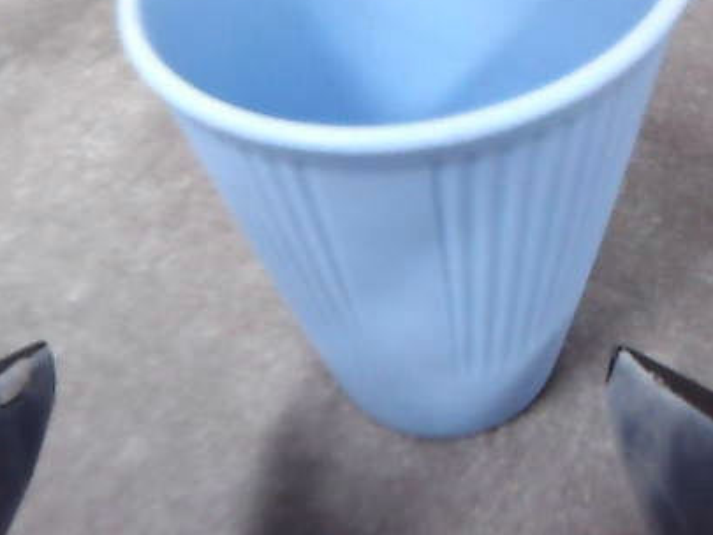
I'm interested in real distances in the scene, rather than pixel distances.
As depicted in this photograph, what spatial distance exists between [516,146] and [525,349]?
65 mm

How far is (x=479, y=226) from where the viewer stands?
4.11 inches

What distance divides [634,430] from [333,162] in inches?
2.08

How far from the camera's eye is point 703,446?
9.2 centimetres

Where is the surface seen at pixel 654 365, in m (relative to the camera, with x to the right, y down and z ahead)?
(0.038, 0.012, 0.105)

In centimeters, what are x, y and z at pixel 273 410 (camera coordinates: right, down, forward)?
(-2.0, 3.4, 19.1)

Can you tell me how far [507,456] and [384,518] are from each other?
3.0cm

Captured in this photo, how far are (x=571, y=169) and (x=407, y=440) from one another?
9.6 centimetres

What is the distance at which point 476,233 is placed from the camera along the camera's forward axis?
0.106 m

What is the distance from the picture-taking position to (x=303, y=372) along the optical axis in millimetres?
196

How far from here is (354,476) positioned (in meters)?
0.179

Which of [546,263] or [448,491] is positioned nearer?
[546,263]

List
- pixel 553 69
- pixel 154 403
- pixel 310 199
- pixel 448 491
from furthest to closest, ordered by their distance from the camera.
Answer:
pixel 154 403 → pixel 448 491 → pixel 553 69 → pixel 310 199

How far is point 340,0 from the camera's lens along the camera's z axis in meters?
0.153

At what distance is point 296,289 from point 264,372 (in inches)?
2.68

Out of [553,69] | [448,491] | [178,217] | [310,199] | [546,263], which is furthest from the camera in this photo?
[178,217]

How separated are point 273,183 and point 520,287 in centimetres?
4.5

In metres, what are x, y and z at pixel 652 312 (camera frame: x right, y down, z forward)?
(0.070, 0.010, 0.192)

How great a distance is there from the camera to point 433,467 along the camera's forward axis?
0.581 feet

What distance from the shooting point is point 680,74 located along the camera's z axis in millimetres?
238

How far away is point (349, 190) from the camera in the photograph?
9.7 cm

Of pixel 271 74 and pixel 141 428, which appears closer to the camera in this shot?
pixel 271 74

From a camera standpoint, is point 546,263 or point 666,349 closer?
point 546,263
